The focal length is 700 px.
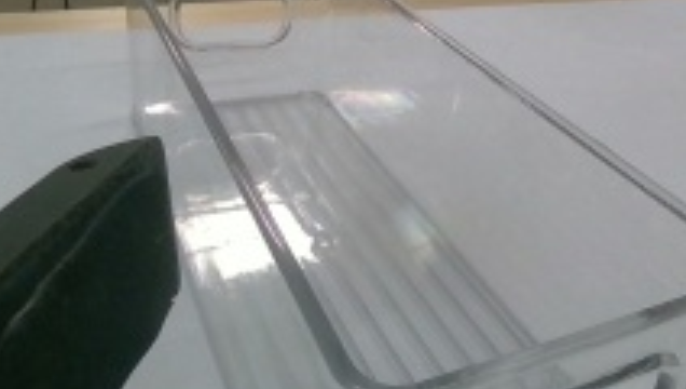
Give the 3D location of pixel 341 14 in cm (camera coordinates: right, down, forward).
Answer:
(0.0, -8.5, 32.8)

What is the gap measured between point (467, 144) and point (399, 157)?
0.055 meters

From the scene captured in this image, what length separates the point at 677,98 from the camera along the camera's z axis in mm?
414

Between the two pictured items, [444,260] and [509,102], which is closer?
[509,102]

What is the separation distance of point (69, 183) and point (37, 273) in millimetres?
16

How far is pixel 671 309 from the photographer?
135 millimetres

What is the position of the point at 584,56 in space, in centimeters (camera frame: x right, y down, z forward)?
(16.6, -9.4, 46.2)

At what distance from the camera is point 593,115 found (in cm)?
38.3

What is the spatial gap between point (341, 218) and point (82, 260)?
0.673 feet

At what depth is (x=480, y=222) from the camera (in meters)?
0.246

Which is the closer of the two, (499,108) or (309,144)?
(499,108)

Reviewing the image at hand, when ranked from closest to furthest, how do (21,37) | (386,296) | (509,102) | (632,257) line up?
1. (632,257)
2. (509,102)
3. (386,296)
4. (21,37)

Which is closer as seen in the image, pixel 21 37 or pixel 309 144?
pixel 309 144

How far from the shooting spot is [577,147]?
0.190 meters

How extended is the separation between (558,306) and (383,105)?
12.6cm

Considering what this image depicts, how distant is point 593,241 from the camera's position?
0.628 ft

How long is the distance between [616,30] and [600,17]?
2.8 cm

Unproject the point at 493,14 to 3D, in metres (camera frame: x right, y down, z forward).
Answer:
(0.116, -0.138, 0.520)

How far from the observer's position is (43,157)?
309 mm

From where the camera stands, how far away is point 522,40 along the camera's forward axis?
0.480 meters

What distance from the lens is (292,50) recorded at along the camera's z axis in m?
0.351

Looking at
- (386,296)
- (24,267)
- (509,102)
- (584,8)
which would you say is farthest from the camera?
(584,8)

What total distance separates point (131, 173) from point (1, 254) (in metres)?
0.021
